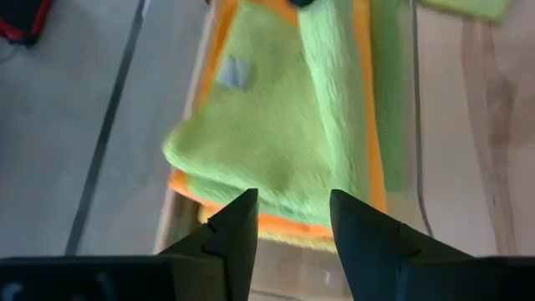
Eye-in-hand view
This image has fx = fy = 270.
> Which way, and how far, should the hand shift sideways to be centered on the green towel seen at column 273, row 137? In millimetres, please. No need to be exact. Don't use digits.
Left by eight millimetres
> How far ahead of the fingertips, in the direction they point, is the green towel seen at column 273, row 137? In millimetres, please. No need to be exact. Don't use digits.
Seventy-four millimetres
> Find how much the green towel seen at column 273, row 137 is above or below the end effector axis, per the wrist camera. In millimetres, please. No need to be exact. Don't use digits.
Up by four millimetres
